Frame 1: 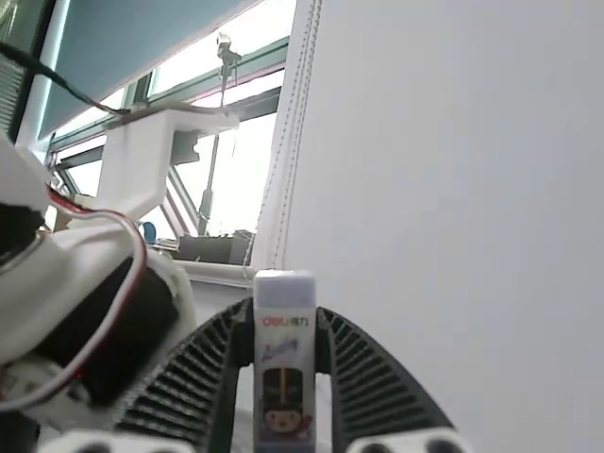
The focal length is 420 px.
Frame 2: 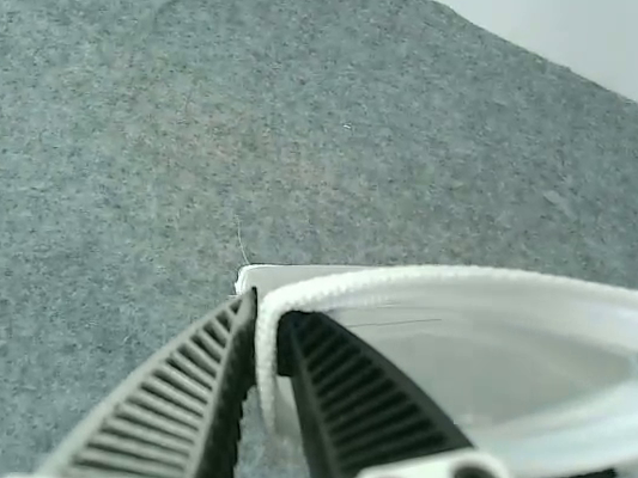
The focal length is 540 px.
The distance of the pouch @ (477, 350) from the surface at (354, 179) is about 241 mm.
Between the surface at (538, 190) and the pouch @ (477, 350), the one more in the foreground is the pouch @ (477, 350).
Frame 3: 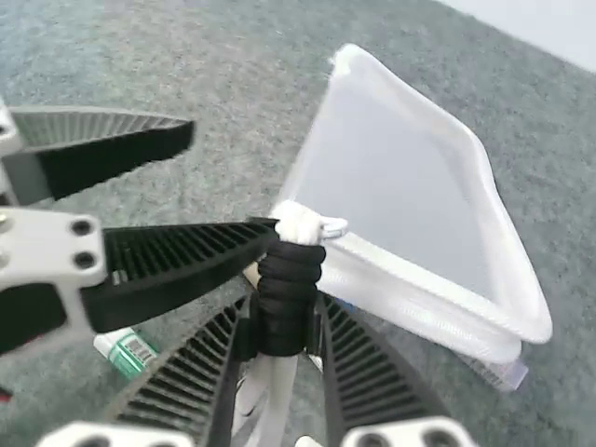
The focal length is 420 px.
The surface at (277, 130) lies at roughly 321 mm from the camera.
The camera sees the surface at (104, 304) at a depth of 119 mm.
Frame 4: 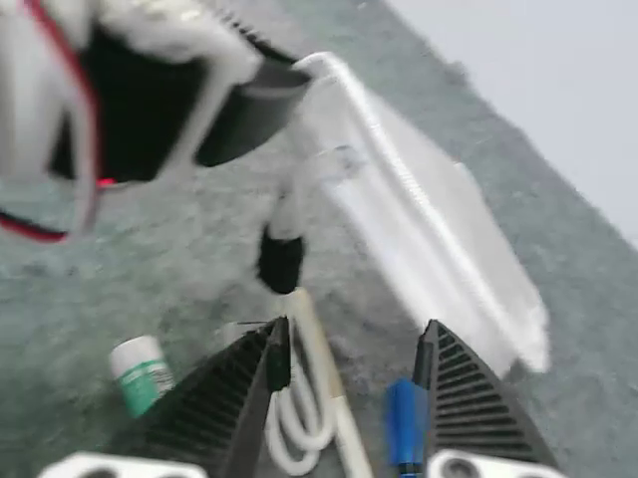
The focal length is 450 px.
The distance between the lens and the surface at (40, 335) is 195 mm.
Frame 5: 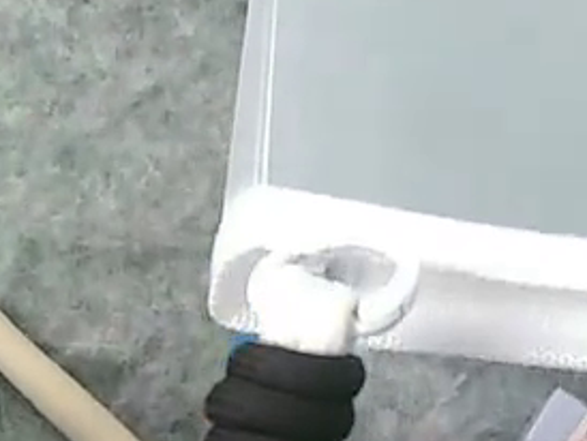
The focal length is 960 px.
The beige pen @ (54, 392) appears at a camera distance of 228 mm.
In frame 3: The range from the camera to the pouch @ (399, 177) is 286 mm.
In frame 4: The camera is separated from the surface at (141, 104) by 97 mm.
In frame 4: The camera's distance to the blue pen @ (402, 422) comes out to 216 mm.
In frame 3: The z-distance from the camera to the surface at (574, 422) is 228 mm.
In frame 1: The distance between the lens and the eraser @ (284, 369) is 125 mm.
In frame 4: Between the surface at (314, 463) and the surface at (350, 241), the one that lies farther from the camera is the surface at (350, 241).
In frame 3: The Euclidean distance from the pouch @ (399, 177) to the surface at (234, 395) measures 214 mm.
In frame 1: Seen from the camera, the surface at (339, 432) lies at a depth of 81 mm.
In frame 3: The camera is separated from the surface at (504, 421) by 228 mm.
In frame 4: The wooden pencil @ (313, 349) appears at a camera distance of 225 mm.
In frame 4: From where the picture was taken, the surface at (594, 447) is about 256 mm away.
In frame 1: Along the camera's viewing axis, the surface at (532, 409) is 395 mm out.
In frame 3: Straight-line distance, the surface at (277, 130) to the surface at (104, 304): 226 mm.
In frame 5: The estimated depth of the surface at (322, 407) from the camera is 128 mm.
